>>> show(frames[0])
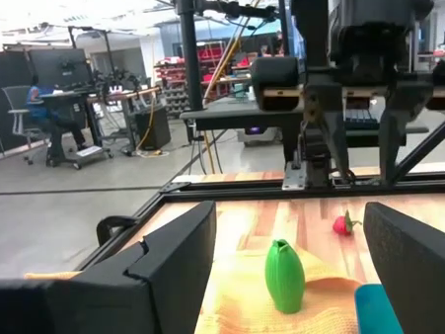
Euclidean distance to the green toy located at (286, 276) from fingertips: 299 millimetres
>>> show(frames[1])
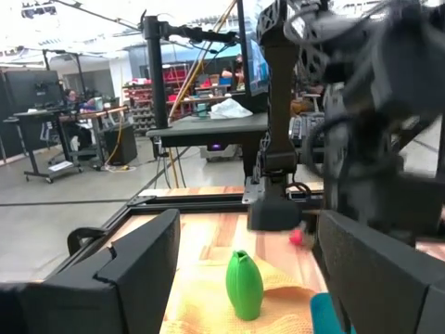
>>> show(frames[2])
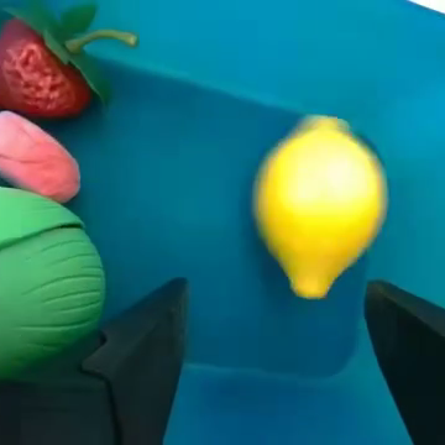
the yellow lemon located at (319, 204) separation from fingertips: 36 millimetres
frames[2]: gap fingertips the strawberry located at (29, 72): 100 millimetres
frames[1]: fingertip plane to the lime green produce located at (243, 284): 213 millimetres
